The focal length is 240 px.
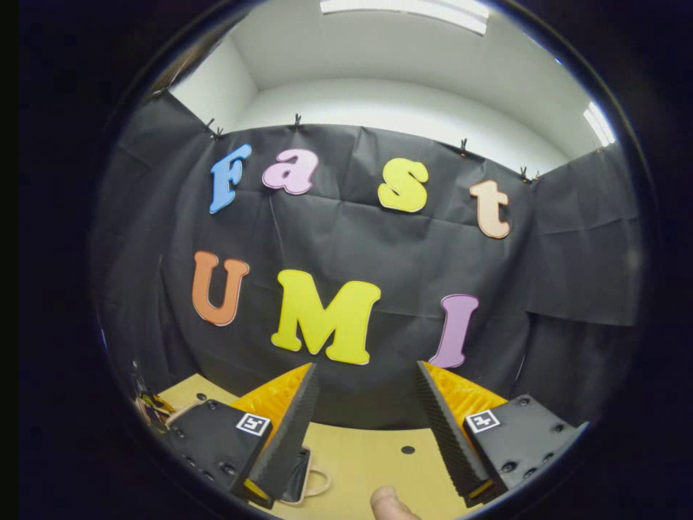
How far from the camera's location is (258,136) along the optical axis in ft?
3.53

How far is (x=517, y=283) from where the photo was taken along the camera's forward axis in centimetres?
84.2

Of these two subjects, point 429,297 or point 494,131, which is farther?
point 494,131

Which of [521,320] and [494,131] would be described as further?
[494,131]

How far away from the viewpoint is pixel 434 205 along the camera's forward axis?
2.810ft

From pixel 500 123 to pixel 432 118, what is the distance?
1.740 ft

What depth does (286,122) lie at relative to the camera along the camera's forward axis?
122.3 cm

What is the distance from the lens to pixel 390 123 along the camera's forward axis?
1.12 metres

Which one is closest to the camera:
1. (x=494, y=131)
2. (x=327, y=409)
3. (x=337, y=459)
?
(x=337, y=459)

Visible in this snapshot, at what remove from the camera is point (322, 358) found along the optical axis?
75.6 cm

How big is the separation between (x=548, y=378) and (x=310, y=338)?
1.03 meters

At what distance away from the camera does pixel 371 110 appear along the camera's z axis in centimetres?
115.5

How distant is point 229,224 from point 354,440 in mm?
1150

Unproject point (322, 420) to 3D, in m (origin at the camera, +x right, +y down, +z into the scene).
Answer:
(-0.110, 0.718, 0.738)

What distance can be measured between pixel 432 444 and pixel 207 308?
115.7cm

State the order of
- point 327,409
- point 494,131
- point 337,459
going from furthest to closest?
point 494,131 → point 327,409 → point 337,459

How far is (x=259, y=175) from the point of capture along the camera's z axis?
3.246 feet

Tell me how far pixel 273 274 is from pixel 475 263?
0.76m

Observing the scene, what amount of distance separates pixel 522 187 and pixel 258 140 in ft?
4.55

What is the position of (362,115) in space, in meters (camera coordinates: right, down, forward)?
(0.076, -0.954, 1.144)

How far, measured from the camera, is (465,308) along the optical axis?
0.75 m

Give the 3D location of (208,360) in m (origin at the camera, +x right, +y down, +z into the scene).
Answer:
(-0.647, 0.501, 0.865)
